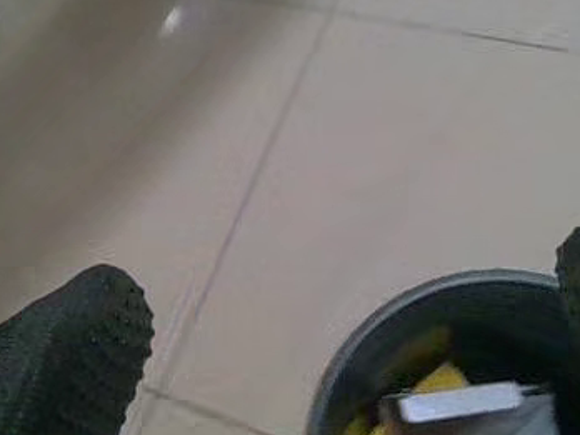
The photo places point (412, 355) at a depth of 551 mm.
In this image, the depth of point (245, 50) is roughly 911 mm.
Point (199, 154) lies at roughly 858 mm from the camera.
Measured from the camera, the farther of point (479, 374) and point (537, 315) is point (479, 374).
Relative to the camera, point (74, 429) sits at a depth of 75 mm.
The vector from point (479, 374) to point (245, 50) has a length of 538 mm.
